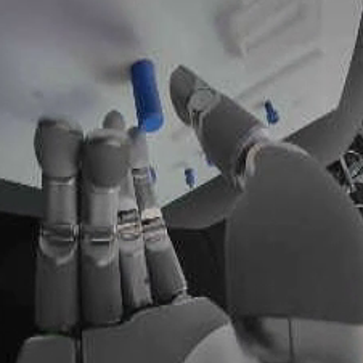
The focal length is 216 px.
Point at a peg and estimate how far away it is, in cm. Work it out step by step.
Position in the image: (147, 90)
Edges: (141, 59), (152, 132)
Size in pixels = √((152 − 141)² + (132 − 59)²) = 74 px
Real size ≈ 4.7 cm
Distance = focal length × real size ÷ size in pixels = 216 × 4.7 ÷ 74 = 13.7 cm
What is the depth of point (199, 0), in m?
0.121
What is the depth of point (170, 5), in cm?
11.9
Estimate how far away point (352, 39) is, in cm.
17.8
